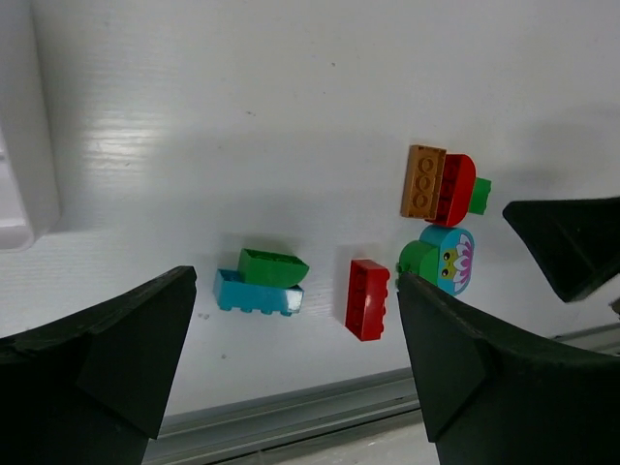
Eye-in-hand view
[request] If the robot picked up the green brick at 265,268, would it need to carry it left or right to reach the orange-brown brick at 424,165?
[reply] right
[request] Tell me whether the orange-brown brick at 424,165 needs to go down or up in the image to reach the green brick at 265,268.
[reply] down
